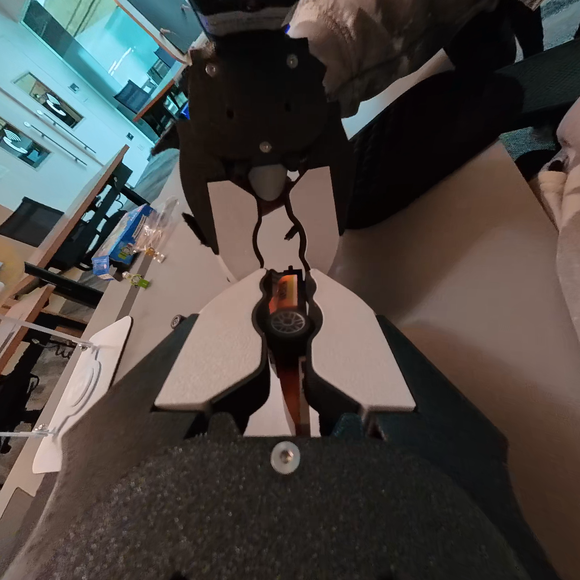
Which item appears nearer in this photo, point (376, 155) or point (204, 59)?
point (204, 59)

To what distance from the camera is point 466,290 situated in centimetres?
16.3

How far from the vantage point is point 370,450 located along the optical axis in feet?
0.17

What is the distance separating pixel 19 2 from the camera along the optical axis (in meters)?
3.76

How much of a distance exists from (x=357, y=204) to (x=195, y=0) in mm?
179

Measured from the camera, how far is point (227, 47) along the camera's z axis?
0.12m

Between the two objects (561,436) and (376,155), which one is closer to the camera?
(561,436)

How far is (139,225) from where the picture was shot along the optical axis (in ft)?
1.94

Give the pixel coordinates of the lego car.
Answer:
[287,301]

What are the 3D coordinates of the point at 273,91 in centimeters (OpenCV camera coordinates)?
(-0.8, -10.2, 12.5)

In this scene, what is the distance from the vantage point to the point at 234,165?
14.0 centimetres

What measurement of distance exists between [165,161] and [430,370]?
18.132ft

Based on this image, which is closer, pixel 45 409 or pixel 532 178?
pixel 532 178

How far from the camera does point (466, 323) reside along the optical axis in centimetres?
15.4

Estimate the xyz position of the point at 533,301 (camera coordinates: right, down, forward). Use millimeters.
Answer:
(141, 7, 141)

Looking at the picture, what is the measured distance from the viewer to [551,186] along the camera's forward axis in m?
0.15

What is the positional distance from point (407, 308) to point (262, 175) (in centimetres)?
13.7

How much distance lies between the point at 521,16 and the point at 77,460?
1.01 metres
